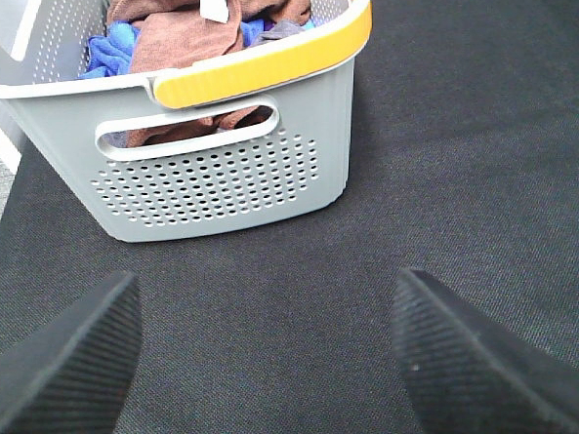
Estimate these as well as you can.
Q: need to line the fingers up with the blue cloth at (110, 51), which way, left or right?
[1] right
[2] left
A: [2] left
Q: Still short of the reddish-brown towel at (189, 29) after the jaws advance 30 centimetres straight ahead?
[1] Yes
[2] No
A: [1] Yes
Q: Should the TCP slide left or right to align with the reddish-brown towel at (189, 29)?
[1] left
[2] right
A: [1] left
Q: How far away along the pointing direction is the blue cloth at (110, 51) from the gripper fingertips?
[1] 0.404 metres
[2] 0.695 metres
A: [1] 0.404 metres
